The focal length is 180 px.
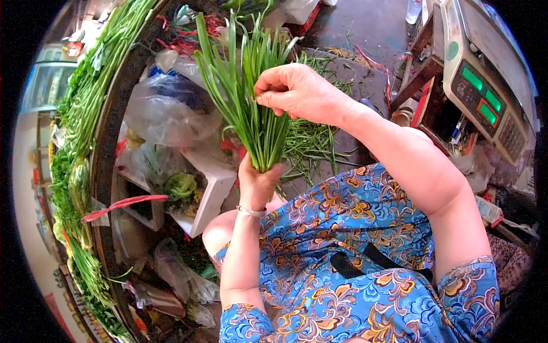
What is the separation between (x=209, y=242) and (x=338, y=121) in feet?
1.216

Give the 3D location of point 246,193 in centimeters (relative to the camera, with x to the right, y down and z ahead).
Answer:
(-6.1, 3.8, 30.5)

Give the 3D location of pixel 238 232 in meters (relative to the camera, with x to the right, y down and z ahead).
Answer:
(-0.080, 0.114, 0.312)

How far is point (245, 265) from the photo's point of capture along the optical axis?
0.308 metres

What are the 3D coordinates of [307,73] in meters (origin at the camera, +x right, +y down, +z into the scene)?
(0.031, -0.115, 0.181)

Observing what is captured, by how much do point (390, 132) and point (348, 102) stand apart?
6.1cm

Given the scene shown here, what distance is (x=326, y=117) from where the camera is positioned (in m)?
0.186

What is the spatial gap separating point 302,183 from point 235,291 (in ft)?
1.813

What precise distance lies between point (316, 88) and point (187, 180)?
73.9cm

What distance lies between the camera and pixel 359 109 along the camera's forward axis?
17.4 centimetres

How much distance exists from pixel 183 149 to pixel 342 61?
822 mm

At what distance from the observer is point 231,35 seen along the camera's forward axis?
7.55 inches

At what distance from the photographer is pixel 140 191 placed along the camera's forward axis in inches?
47.09

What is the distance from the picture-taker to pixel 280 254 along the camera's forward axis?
38.9 centimetres

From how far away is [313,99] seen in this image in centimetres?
18.0

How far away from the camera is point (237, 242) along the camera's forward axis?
31.3 centimetres

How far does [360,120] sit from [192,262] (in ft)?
4.035

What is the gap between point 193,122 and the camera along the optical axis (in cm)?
62.9
